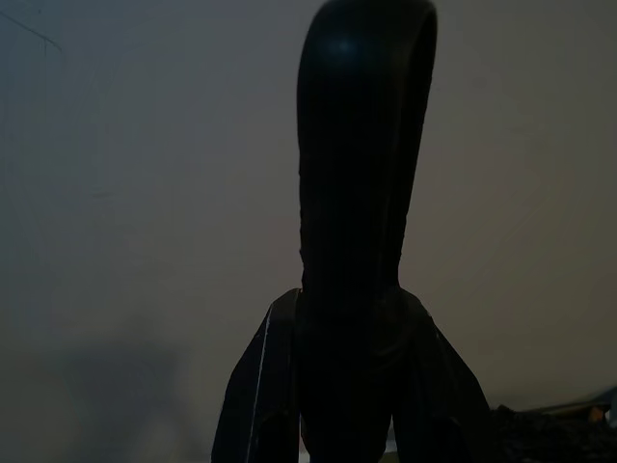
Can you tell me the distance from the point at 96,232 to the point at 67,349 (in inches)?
5.49

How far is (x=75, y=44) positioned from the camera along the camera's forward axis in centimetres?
23.3

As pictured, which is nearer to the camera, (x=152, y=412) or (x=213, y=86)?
(x=213, y=86)

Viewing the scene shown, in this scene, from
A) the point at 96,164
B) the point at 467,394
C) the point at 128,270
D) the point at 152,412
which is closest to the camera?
the point at 467,394

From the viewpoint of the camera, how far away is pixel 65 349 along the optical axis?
36.3 centimetres

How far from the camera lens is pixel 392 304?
72 millimetres

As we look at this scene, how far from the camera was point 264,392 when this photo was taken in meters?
0.065

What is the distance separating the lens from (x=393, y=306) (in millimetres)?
72

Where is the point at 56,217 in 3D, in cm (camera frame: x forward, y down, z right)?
(29.1, -0.6, -18.7)

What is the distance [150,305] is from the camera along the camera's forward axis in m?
0.349

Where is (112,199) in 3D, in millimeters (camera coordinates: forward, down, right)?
(290, -19, -145)

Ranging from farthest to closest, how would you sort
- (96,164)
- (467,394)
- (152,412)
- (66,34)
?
(152,412)
(96,164)
(66,34)
(467,394)

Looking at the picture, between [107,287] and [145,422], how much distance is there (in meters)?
0.204

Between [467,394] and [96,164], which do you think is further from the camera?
[96,164]

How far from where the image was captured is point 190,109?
0.860ft

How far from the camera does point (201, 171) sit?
288 millimetres

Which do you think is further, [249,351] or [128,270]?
[128,270]

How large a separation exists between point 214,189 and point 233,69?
8.9 centimetres

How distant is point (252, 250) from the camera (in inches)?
13.08

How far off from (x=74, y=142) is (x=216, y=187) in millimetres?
98

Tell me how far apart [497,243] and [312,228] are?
358 millimetres

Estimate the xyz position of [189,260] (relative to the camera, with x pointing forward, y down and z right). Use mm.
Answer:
(329, 30, -100)

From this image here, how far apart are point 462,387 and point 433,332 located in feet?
0.039
